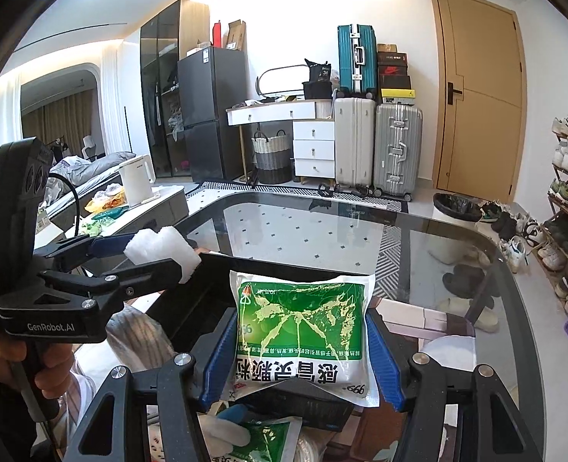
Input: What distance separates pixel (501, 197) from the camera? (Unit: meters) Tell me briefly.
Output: Somewhere near 1.56 m.
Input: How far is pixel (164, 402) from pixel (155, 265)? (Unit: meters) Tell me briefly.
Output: roughly 0.09 m
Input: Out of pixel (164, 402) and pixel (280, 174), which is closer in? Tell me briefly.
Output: Pretty sure it's pixel (164, 402).
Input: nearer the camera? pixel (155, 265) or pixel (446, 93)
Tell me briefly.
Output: Pixel (155, 265) is closer to the camera.
